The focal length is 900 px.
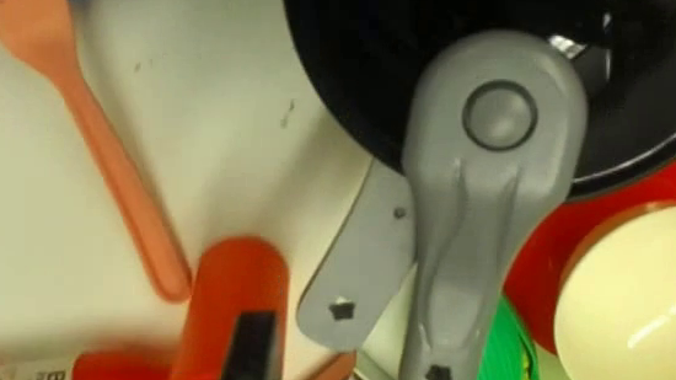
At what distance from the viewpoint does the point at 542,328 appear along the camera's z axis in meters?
0.33

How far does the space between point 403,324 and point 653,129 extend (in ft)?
0.46

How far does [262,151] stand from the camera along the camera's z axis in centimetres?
32.6

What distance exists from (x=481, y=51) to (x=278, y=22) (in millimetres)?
116

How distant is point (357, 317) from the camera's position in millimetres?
266

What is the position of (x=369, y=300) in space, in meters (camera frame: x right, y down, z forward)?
(0.009, 0.033, 0.264)

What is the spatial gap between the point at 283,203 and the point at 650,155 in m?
0.14

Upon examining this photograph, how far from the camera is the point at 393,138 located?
23.8 cm

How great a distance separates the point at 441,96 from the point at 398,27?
2.4 cm

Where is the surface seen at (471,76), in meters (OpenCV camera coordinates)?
(0.031, -0.026, 0.213)

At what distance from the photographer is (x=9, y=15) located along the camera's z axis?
0.889 feet

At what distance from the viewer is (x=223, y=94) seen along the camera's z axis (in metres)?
0.32

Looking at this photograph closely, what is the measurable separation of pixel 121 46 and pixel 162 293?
3.65 inches

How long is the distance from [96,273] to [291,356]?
0.265 feet

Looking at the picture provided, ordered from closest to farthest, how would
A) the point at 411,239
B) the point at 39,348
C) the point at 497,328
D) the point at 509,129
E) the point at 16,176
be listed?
the point at 509,129 < the point at 411,239 < the point at 497,328 < the point at 16,176 < the point at 39,348

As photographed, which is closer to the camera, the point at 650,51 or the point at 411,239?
the point at 650,51

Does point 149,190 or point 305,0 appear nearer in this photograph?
point 305,0

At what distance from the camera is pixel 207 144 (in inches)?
12.82

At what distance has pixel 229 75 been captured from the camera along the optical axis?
0.32 m

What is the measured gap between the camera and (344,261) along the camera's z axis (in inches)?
10.24

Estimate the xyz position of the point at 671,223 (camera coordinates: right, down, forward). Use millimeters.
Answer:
(112, 11, 303)

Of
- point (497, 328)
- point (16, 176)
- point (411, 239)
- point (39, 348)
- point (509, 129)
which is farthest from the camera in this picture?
point (39, 348)

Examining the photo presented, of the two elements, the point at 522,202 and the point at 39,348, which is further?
the point at 39,348
